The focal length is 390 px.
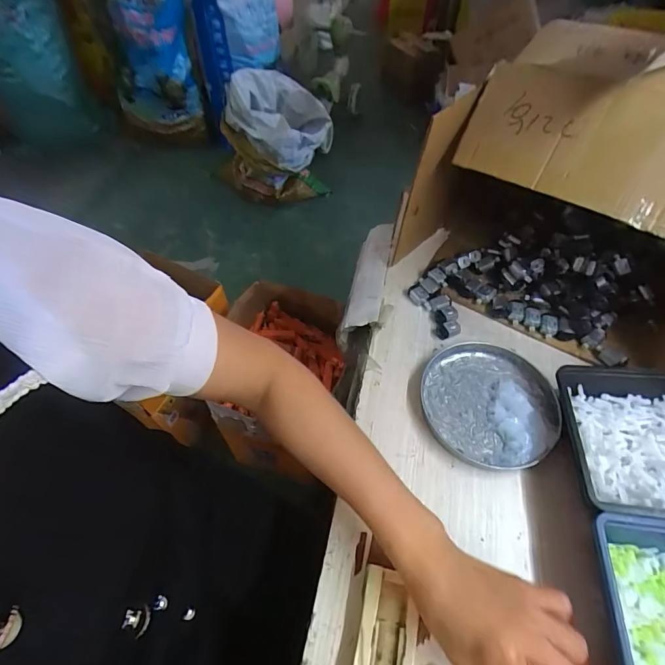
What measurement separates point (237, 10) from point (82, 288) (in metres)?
2.028

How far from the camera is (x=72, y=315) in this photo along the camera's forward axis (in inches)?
7.88

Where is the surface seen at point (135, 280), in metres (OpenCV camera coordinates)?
(-0.117, -0.031, 0.233)

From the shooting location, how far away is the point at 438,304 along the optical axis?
1.674ft

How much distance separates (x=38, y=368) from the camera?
0.189 m

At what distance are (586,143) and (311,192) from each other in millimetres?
1515

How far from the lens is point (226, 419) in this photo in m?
0.770

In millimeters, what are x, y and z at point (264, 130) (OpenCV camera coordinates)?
(-239, -713, 1393)

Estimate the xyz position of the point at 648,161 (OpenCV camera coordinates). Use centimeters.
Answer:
(29.3, -15.9, 36.6)

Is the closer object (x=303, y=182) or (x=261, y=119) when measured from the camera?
(x=261, y=119)

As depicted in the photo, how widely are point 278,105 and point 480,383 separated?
1.557 meters

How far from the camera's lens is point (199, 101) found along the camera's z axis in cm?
192.6

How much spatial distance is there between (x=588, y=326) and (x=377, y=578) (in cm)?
38.1

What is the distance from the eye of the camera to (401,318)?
50.7cm

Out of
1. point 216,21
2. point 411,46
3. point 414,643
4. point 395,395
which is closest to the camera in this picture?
point 414,643

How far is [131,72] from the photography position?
182.2cm

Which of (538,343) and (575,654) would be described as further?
(538,343)

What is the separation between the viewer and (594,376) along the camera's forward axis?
1.338ft

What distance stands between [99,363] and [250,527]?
0.297 metres

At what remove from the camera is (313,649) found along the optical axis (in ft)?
1.034

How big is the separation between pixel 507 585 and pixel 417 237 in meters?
0.431

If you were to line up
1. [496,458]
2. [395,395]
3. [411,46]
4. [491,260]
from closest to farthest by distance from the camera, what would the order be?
1. [496,458]
2. [395,395]
3. [491,260]
4. [411,46]

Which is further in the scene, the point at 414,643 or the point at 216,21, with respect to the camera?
the point at 216,21
